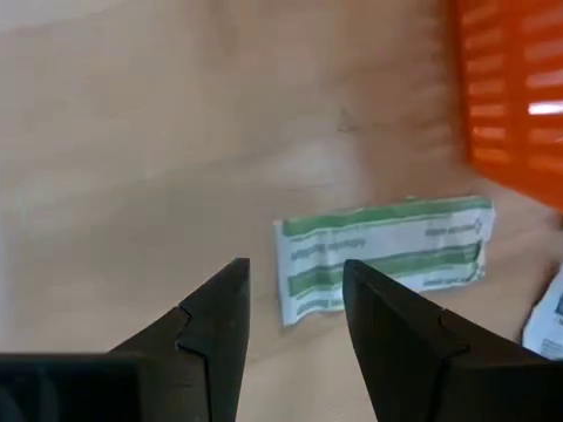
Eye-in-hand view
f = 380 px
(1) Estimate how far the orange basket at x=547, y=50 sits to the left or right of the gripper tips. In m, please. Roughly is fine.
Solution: 0.06 meters to the right.
